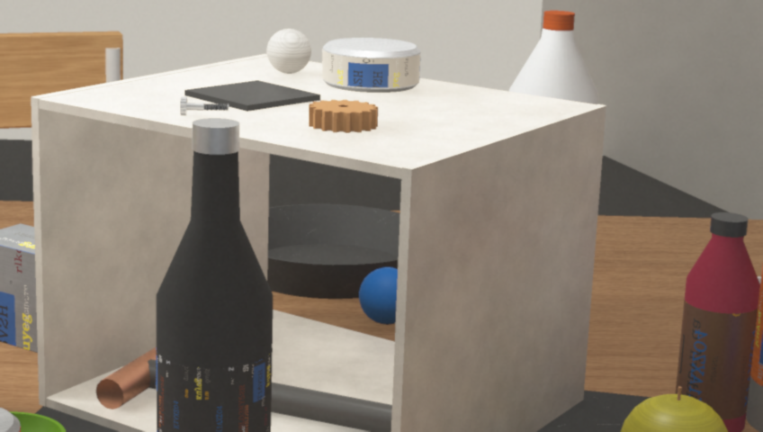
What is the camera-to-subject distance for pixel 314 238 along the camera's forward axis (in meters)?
1.735

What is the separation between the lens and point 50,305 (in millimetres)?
1238

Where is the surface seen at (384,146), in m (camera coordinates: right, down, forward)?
(0.002, -0.050, 1.066)

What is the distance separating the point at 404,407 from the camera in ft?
3.438

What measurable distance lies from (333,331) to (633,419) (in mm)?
399

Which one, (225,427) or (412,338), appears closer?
(225,427)

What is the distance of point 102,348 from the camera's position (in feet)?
4.268

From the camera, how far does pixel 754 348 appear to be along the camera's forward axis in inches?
49.79

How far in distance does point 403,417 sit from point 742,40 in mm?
4128

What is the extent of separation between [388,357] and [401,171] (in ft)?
1.321

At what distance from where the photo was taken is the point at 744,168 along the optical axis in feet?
16.318

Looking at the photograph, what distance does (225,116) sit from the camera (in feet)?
3.758

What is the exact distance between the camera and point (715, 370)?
4.037ft

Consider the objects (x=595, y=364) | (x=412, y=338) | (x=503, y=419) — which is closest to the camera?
(x=412, y=338)

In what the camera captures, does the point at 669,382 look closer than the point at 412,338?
No

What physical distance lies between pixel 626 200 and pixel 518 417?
4.047 metres

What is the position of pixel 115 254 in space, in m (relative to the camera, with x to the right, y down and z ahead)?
(-0.231, 0.033, 1.294)

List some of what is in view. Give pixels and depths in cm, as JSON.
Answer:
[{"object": "tile", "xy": [252, 95], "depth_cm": 120.3}, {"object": "ball", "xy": [289, 51], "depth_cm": 131.3}]
